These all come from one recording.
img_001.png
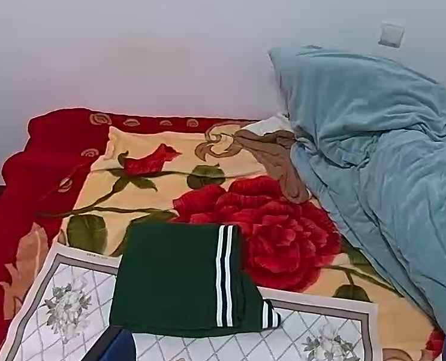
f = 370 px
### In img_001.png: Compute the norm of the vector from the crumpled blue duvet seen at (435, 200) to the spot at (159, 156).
roughly 926 mm

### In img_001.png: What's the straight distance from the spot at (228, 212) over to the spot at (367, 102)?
roughly 543 mm

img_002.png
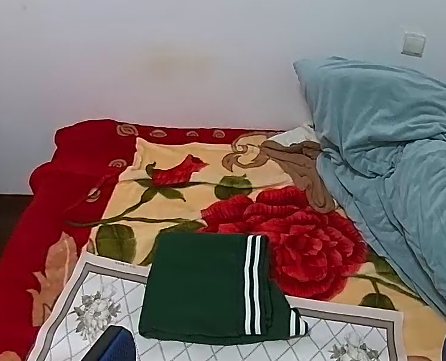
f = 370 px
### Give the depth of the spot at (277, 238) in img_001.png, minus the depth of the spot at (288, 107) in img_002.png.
-355 mm

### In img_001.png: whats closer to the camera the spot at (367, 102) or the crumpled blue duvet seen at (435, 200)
the crumpled blue duvet seen at (435, 200)

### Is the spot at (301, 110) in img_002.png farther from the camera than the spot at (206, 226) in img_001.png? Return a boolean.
true

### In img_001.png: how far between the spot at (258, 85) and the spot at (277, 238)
roughly 628 mm

